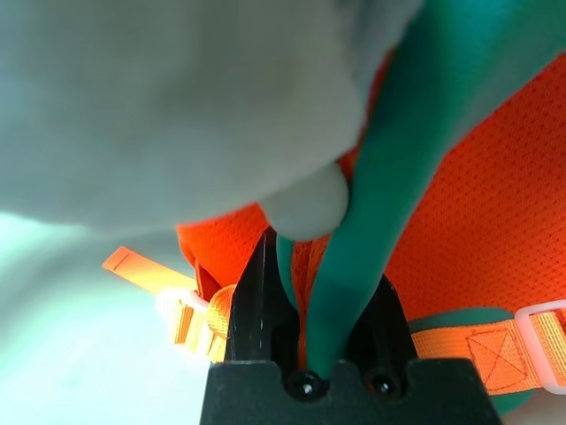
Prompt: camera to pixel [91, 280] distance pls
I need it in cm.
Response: 31.5 cm

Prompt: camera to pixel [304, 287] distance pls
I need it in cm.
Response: 8.5 cm

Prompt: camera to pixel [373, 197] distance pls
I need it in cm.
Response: 7.2 cm

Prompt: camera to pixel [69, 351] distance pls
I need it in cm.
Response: 26.1 cm

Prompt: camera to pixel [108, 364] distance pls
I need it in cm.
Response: 24.5 cm

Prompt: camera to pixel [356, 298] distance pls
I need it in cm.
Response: 8.2 cm

